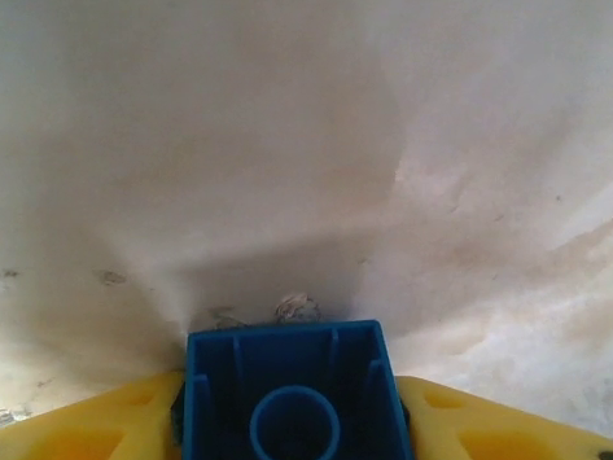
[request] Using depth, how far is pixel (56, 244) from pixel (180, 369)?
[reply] 37mm.
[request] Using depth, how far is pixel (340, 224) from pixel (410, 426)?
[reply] 31mm.
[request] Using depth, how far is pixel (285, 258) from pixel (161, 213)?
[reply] 21mm.
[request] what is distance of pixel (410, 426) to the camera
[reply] 76mm.
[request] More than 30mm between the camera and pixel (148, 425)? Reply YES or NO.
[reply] YES.
